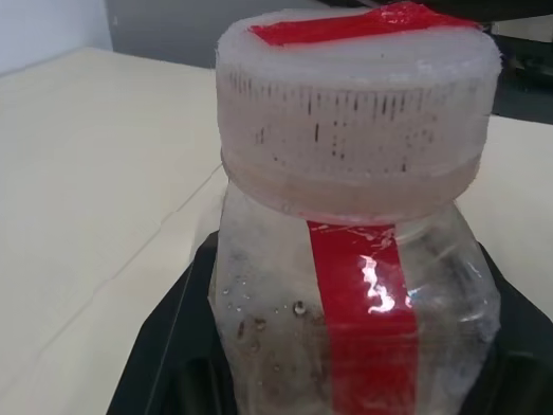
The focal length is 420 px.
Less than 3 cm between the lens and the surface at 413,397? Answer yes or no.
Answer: No
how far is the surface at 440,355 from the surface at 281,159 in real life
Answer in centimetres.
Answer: About 3.5 cm, straight-line.
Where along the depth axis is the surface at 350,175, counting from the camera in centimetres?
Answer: Estimated at 5.5 cm.
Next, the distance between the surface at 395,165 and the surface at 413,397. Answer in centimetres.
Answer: They're about 3.4 cm apart.
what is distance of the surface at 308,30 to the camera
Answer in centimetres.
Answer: Depth: 6.0 cm.
